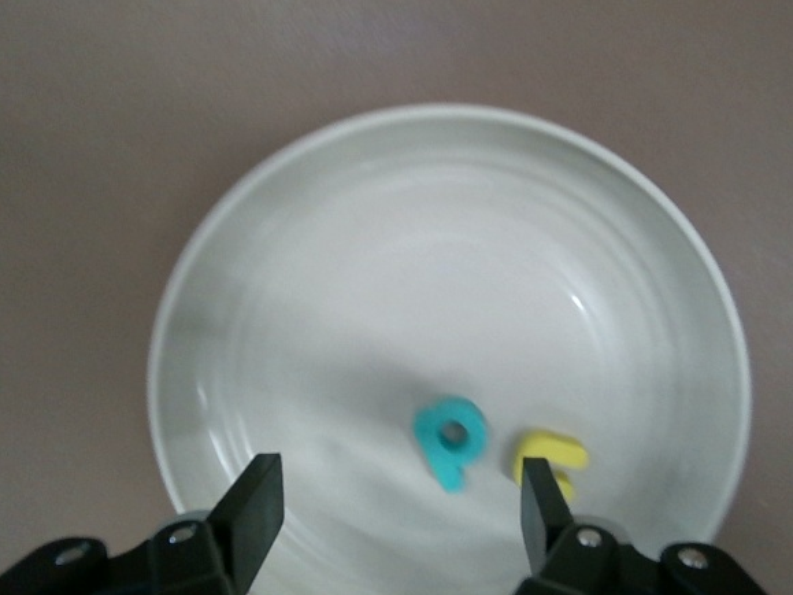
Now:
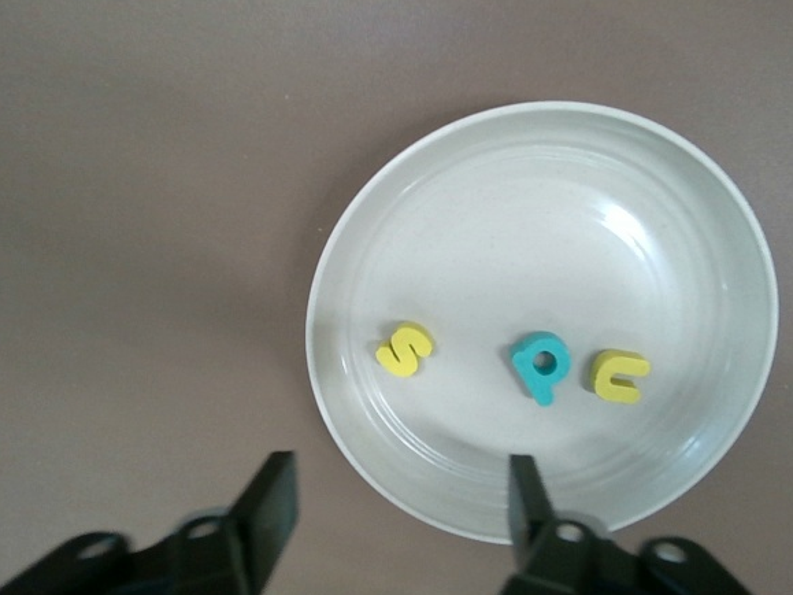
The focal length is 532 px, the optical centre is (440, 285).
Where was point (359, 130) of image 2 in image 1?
[261, 123]
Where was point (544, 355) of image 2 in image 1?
[454, 426]
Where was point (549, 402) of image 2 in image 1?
[457, 487]
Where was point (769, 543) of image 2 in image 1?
out of view
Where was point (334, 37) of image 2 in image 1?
[245, 13]
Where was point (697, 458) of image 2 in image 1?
hidden
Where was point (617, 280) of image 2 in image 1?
[554, 341]
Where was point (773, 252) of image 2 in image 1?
[752, 332]
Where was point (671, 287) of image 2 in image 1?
[622, 358]
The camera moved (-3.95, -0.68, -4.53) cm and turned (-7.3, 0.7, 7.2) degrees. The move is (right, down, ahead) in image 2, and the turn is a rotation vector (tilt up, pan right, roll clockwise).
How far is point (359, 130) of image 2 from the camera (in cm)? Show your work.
Same point in image 1: (261, 123)
Lens distortion: small
Corrected for the turn = (261, 123) rotated by (7.3, -0.7, -7.2) degrees = (221, 71)
Parallax in x = 221 - 359 = -138 px
Pixels from centre = 221 - 440 = -219 px
Depth = (focal length × move right - pixels from centre × move ahead) / parallax = (532 × (-3.95) - (-219) × (-4.53)) / (-138) = (-2101.4 - 992.07) / (-138) = -3093.47 / (-138) = 22.4 cm
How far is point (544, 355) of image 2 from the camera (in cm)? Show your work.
Same point in image 1: (454, 426)
Lens distortion: small
Corrected for the turn = (454, 426) rotated by (7.3, -0.7, -7.2) degrees = (460, 353)
Parallax in x = 460 - 544 = -84 px
Pixels from centre = 460 - 440 = 20 px
Depth = (focal length × move right - pixels from centre × move ahead) / parallax = (532 × (-3.95) - 20 × (-4.53)) / (-84) = (-2101.4 - (-90.6)) / (-84) = -2010.8 / (-84) = 23.9 cm
